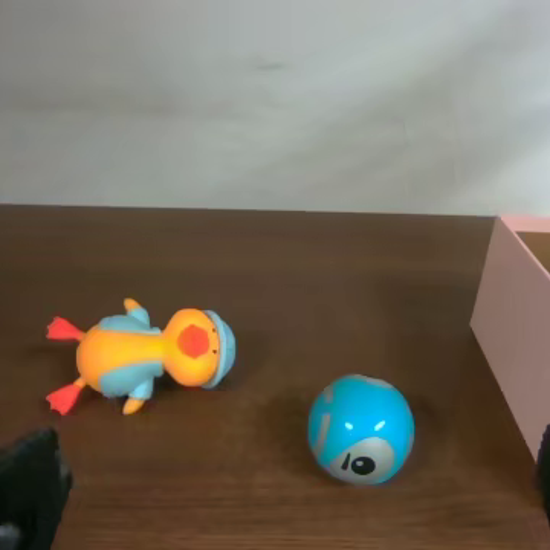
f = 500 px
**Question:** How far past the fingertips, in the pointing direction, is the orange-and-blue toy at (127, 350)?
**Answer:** about 18.8 centimetres

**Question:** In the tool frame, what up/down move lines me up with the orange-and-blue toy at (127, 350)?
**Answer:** 10.7 centimetres down

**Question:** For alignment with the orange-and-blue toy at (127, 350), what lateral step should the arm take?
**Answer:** 11.3 centimetres to the left

